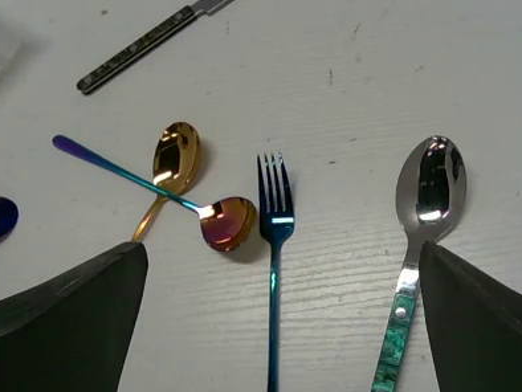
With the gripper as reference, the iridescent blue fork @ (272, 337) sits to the left.
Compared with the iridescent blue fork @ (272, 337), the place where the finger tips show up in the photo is higher.
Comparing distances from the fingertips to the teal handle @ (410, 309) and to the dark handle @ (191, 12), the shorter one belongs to the teal handle.
